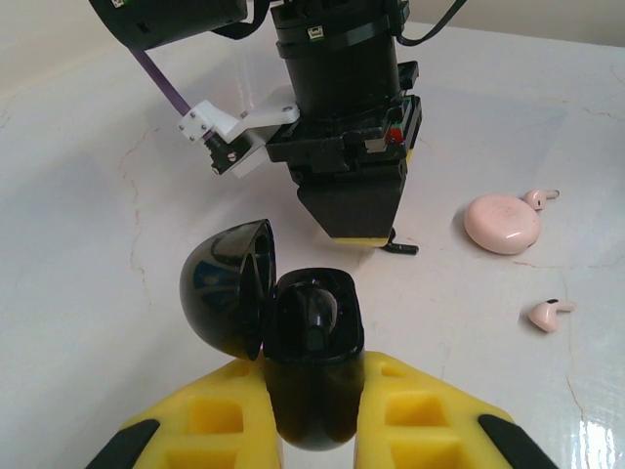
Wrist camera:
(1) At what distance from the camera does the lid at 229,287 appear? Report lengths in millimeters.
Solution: 76 millimeters.
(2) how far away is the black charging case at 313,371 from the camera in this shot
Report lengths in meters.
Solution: 0.071 meters.
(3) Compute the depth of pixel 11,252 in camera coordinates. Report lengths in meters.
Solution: 0.283 meters.
